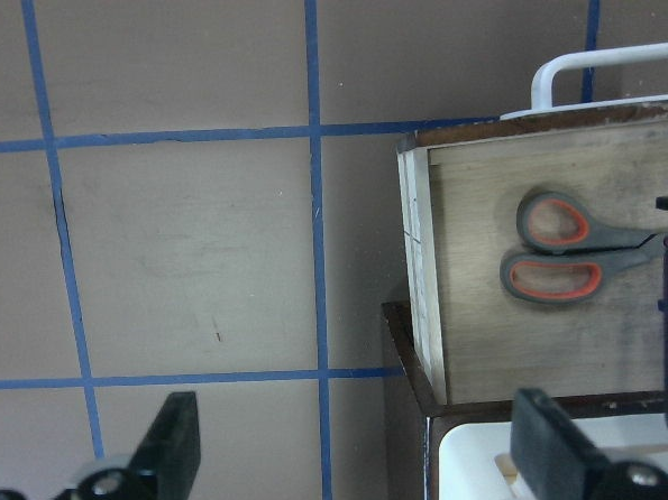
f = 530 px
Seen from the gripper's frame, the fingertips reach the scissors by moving 16.9 cm right, 0.7 cm up and 21.6 cm forward.
